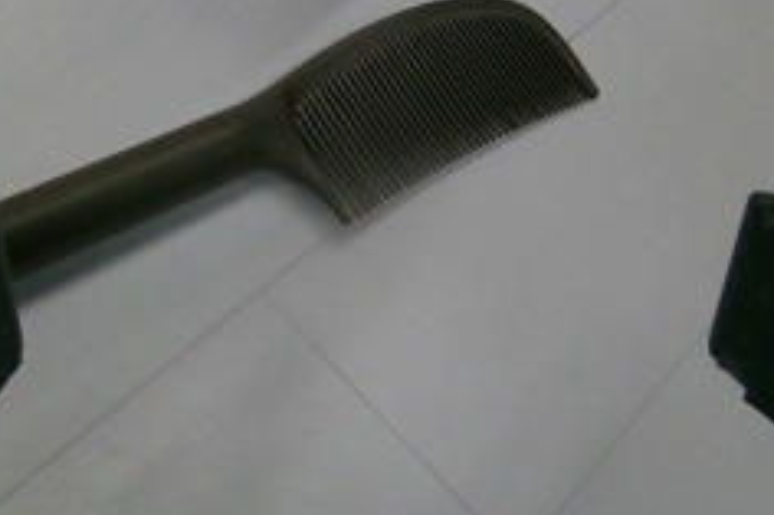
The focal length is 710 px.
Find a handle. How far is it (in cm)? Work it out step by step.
Position in the image: (129, 188)
Opposite edges: (117, 154), (145, 217)
Span in the image = √((145 − 117)² + (217 − 154)²) = 69 px
Actual span ≈ 1.7 cm
Depth = focal length × actual span / span in the image = 710 × 1.7 / 69 = 17.5 cm
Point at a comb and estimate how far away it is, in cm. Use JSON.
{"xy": [460, 70], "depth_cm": 21.8}
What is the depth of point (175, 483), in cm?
16.6
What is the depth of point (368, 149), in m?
0.203
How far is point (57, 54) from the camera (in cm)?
20.5
